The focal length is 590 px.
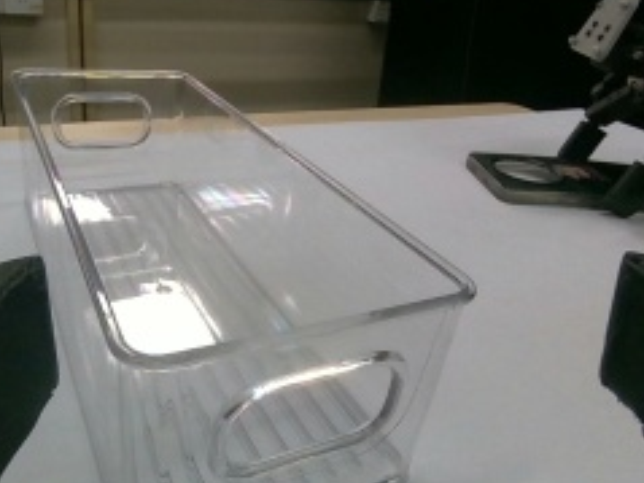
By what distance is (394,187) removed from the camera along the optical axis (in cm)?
43.0

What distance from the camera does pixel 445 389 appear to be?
0.795ft

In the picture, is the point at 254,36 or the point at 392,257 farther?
the point at 254,36

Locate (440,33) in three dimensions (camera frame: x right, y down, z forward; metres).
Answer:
(0.311, -0.554, 1.589)

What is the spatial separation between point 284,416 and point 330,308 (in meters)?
0.046

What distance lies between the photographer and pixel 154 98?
13.30 inches

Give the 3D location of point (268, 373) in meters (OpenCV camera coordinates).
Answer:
(-0.013, 0.032, 0.139)

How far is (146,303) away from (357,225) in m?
0.116

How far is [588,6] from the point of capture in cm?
152.6

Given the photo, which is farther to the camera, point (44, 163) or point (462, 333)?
point (462, 333)

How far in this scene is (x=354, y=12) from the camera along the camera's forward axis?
1.900 meters

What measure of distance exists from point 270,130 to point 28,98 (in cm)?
23.3

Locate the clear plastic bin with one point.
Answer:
(238, 308)

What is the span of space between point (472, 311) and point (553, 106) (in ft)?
4.999

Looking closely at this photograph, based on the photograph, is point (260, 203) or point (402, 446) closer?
point (402, 446)

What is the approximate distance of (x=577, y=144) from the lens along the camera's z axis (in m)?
0.519

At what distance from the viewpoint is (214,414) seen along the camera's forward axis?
0.454 feet

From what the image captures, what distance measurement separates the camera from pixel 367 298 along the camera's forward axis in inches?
8.20
